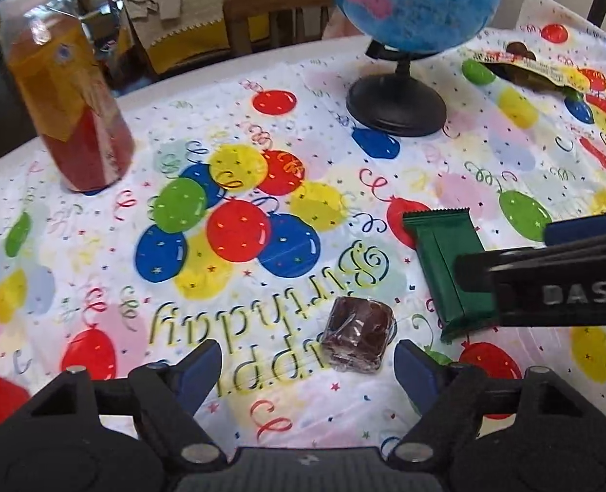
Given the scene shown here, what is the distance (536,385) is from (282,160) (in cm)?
24.8

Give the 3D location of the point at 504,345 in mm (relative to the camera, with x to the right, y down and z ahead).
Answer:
(124, 60, 194)

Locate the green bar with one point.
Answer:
(448, 270)

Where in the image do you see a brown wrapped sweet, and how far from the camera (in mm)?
(357, 333), 180 mm

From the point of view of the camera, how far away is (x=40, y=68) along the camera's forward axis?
0.590 ft

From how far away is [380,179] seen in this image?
0.268 metres

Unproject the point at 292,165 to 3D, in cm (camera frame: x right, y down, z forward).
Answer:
(-0.9, -6.3, 28.3)

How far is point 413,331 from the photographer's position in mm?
203

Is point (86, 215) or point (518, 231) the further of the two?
point (86, 215)

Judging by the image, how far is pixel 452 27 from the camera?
0.671 feet

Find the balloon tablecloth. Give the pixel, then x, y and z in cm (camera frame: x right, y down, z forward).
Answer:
(262, 96), at (-4.0, -15.0, 34.2)

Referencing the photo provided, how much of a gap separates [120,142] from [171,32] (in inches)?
61.72

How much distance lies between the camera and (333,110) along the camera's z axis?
324 millimetres

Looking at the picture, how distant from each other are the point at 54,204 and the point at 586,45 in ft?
2.258

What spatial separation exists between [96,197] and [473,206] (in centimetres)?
30.6

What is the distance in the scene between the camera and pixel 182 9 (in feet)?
4.486

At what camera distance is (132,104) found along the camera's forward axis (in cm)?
35.1

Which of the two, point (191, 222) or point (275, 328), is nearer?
point (275, 328)

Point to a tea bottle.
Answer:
(67, 105)

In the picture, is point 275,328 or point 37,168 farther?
point 37,168

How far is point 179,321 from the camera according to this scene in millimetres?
211
